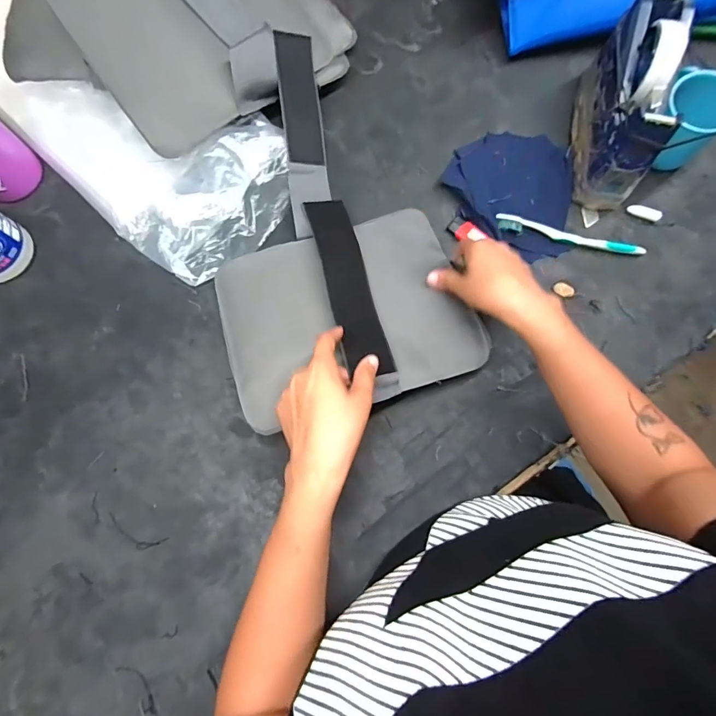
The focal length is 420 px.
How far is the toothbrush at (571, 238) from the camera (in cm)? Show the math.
Edges: (497, 220), (646, 251)
Physical size parallel to the image plane: about 18.4 cm
Size in pixels = sqrt((646 - 497)^2 + (251 - 220)^2) = 152 px
Distance from the camera = focal length * physical size / size in pixels = 420 * 18.4 / 152 = 50.8 cm
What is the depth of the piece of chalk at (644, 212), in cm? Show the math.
Edges: (626, 207), (661, 218)
Physical size parallel to the image plane: about 4.5 cm
Size in pixels = sqrt((661 - 626)^2 + (218 - 207)^2) = 37 px
Distance from the camera = focal length * physical size / size in pixels = 420 * 4.5 / 37 = 51.1 cm
